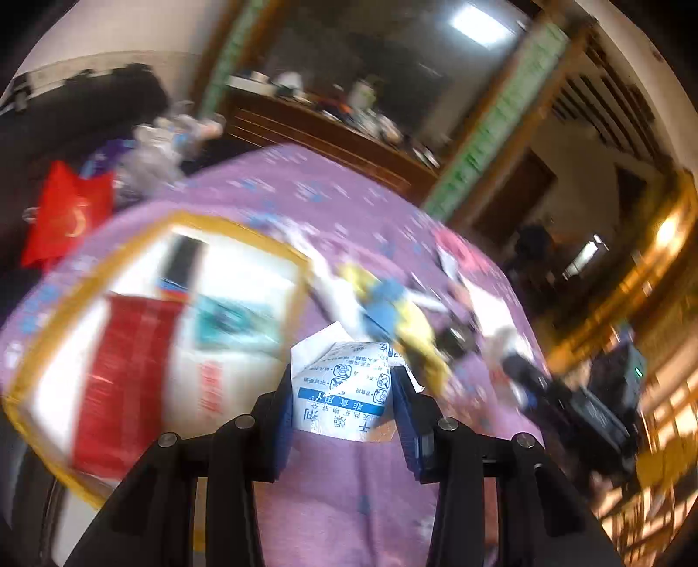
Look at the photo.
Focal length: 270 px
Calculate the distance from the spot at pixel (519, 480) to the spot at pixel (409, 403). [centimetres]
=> about 5.0 centimetres
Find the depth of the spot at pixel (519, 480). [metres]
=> about 0.048 metres
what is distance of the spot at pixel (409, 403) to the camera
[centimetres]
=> about 9.1 centimetres
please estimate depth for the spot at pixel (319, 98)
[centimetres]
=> about 105.7 centimetres
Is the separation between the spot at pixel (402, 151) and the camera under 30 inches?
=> no
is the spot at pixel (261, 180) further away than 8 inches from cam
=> yes
